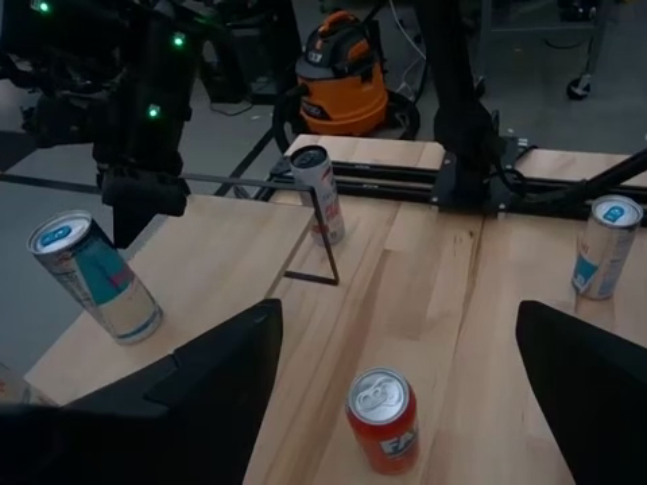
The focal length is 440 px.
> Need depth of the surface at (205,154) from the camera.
approximately 2830 mm
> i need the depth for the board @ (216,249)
approximately 533 mm
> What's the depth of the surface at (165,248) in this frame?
approximately 552 mm
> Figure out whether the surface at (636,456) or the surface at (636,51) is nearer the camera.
the surface at (636,456)
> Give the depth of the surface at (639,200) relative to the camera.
approximately 630 mm
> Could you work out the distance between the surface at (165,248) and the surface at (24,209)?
approximately 2713 mm
